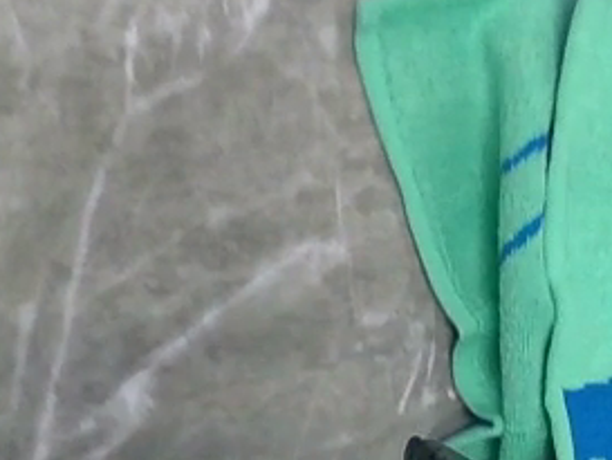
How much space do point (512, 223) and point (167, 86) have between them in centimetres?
12.7

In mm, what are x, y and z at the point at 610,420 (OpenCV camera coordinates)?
(114, 72, 340)

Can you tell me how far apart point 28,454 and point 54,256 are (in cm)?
6.4

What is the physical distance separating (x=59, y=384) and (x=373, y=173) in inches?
5.28

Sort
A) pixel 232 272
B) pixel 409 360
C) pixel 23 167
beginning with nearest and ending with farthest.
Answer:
pixel 23 167
pixel 232 272
pixel 409 360

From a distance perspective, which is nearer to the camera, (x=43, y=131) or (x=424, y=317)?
(x=43, y=131)

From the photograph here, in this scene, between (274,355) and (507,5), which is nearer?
(274,355)

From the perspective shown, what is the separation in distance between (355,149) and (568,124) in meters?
0.074

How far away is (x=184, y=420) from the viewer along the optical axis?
28.9 centimetres

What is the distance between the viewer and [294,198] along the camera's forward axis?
31.2 centimetres

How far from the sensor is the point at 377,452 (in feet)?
1.044

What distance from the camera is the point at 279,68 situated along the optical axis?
31.3cm

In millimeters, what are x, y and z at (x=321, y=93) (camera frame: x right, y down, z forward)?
(5, -47, 320)

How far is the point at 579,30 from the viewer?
324 millimetres

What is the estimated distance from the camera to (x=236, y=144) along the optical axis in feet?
1.000

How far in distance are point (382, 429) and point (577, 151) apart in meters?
0.120

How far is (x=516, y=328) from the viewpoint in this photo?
31.9 cm

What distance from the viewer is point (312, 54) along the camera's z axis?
31.9cm

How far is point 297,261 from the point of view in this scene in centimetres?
31.1

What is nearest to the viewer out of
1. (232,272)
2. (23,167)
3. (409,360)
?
(23,167)

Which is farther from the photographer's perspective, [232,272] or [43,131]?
[232,272]

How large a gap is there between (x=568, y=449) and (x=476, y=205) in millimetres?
93

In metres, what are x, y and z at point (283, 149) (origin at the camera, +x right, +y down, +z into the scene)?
(-0.008, -0.027, 0.312)
